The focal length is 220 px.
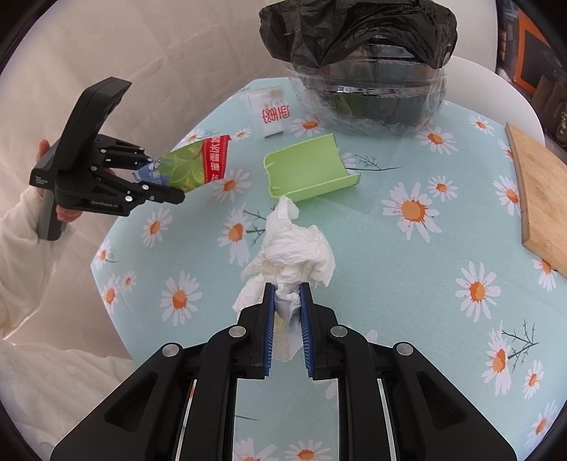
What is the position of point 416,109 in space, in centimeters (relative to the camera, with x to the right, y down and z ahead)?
(15.2, -14.3, 18.3)

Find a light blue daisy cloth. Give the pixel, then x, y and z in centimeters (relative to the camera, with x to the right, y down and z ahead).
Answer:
[406, 283], at (10.4, 4.0, 15.9)

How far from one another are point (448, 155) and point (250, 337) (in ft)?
0.956

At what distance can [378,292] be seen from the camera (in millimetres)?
163

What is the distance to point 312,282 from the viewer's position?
116 millimetres

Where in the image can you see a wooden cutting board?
(542, 198)

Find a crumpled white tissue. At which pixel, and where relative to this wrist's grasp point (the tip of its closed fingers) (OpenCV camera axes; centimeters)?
(294,249), offset (0.5, -2.9, -1.5)

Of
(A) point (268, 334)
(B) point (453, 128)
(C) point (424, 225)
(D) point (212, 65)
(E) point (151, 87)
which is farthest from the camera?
(D) point (212, 65)

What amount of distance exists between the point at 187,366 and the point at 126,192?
17.4cm

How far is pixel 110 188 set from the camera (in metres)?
0.149

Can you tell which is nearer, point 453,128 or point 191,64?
point 453,128

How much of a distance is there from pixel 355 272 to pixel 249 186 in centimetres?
16.2

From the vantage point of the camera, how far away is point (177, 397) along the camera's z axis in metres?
0.049

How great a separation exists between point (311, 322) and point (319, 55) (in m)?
0.220

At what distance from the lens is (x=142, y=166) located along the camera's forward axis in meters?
0.208

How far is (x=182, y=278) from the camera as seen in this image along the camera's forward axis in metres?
0.226

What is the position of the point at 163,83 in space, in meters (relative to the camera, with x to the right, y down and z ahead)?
(-0.344, -0.440, 0.446)

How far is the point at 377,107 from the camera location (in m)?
0.192

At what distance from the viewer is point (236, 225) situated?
23.9cm

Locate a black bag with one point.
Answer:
(336, 38)
